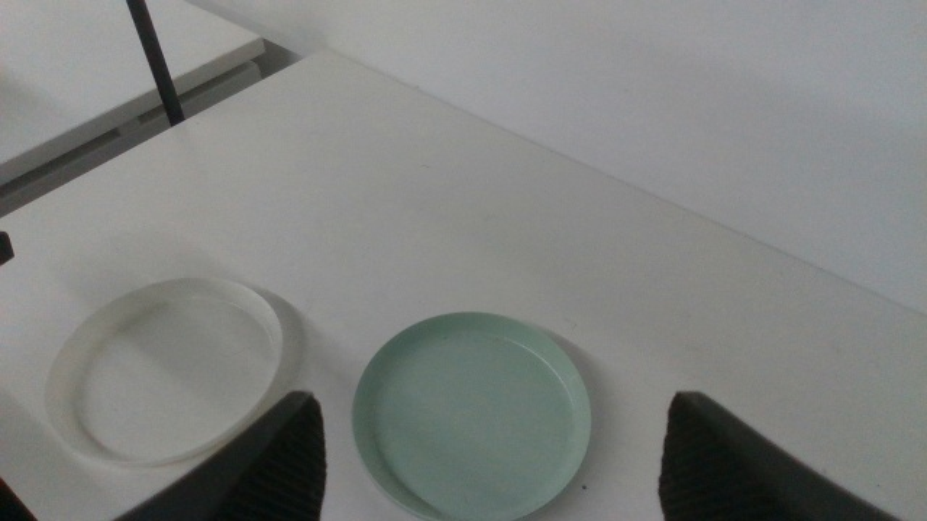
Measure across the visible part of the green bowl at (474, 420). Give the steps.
Real size ≈ 17.9 cm
Edge pixels: (354, 416), (590, 416)
Size in the image = 590 - 354 = 236 px
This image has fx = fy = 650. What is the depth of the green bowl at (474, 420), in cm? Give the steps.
Distance from the camera = focal length * real size / size in the image = 650 * 17.9 / 236 = 49.3 cm
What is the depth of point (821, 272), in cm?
61.3
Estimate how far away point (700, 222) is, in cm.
66.2
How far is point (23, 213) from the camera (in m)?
0.686
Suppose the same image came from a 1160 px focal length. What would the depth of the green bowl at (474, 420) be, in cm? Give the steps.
Distance from the camera = focal length * real size / size in the image = 1160 * 17.9 / 236 = 88.0 cm
